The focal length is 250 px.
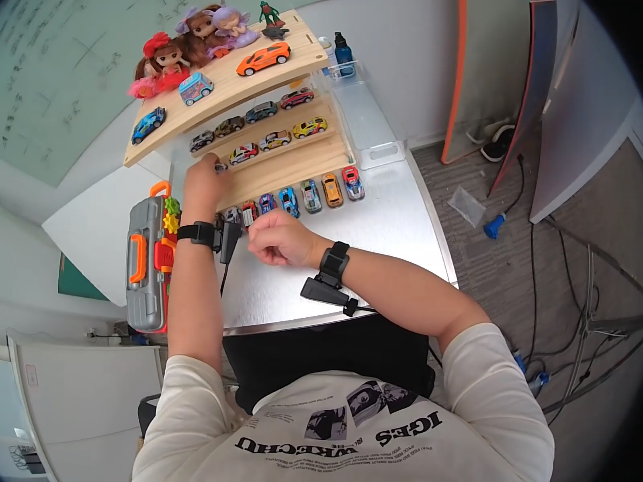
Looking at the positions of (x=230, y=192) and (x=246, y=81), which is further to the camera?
(x=230, y=192)

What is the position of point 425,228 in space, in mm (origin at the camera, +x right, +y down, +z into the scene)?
(180, -22, 396)

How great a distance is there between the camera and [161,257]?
377 millimetres

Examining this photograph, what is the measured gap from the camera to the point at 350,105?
1.715 feet

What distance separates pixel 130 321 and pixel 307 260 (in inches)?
13.64

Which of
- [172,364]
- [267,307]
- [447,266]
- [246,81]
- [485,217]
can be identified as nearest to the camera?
[246,81]

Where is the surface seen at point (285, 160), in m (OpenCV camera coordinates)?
(-0.071, -0.164, 0.478)

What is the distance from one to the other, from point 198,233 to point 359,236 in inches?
10.27

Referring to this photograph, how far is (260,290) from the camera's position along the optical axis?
1.430 feet

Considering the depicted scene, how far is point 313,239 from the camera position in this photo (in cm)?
35.6

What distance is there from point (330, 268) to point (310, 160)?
23.7 centimetres

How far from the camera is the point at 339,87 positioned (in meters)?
0.55

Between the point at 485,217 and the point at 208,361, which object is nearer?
the point at 208,361

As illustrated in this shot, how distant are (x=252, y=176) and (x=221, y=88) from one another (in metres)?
0.25

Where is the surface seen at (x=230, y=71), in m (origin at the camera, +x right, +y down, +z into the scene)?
(-0.114, -0.227, 0.255)

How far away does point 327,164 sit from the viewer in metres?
0.47

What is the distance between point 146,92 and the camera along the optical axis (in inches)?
11.00

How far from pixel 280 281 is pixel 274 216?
0.442 feet

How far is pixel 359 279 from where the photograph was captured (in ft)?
1.13

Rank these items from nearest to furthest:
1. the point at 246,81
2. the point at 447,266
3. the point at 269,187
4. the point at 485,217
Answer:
the point at 246,81
the point at 447,266
the point at 269,187
the point at 485,217

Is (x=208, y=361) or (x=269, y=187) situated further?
(x=269, y=187)

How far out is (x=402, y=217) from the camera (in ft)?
1.35

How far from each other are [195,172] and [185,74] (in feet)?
0.58
